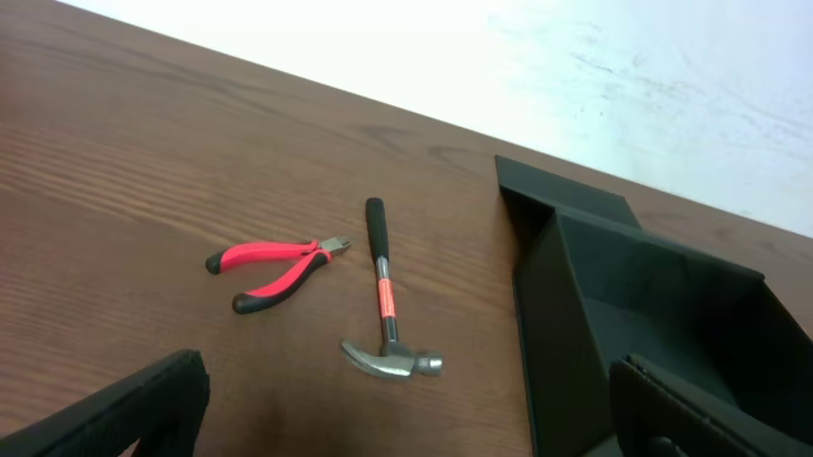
Q: Putting the pliers located at 255,300 into the spot the hammer located at 399,362 currently occupies means moving it which way in the image, left or right?
Options: left | right
A: right
Q: To put the hammer located at 399,362 on the opposite side of the pliers located at 255,300 in the camera's view, should it be moved right or left?
Options: left | right
A: left
